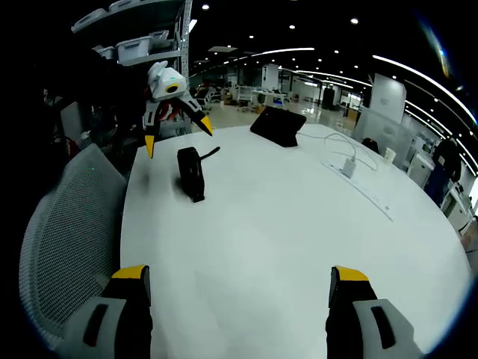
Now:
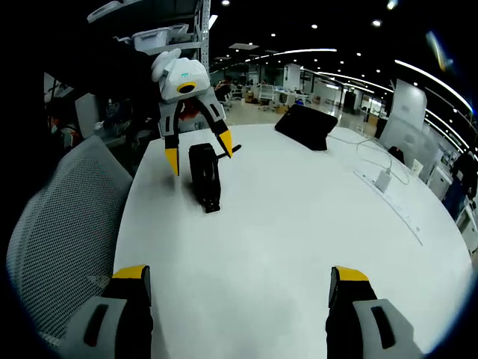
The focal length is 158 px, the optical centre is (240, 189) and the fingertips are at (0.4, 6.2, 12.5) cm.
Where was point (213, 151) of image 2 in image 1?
[196, 153]
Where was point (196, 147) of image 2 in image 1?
[182, 150]
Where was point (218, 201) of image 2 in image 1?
[204, 193]
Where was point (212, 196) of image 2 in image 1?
[198, 191]
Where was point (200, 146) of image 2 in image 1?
[186, 149]
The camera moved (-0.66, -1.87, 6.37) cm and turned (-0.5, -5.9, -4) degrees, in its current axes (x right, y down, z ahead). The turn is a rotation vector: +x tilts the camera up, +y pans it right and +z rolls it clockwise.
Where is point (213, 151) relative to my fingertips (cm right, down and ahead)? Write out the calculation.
In image 1: (196, 153)
Lens distortion: small
Without the rotation = (196, 153) rotated by (0.5, 5.9, 4) degrees = (216, 150)
Parallax in x = 216 - 213 = 3 px, too small to triangulate
Estimated depth ≈ 25.5 cm
Right of the camera ≈ -4.5 cm
Down from the camera ≈ -6.4 cm
From the fingertips = (right, down, depth) - fingertips = (-4.5, -6.4, 25.5) - (0.4, 6.2, 12.5) = (-4.9, -12.6, 13.0) cm
Between the fingers? no
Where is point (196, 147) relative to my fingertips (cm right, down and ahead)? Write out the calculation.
In image 1: (182, 150)
Lens distortion: small
Without the rotation = (182, 150) rotated by (0.5, 5.9, 4) degrees = (203, 146)
Parallax in x = 203 - 196 = 7 px, too small to triangulate
Estimated depth ≈ 26.1 cm
Right of the camera ≈ -7.7 cm
Down from the camera ≈ -7.3 cm
From the fingertips = (right, down, depth) - fingertips = (-7.7, -7.3, 26.1) - (0.4, 6.2, 12.5) = (-8.1, -13.5, 13.6) cm
Between the fingers? no
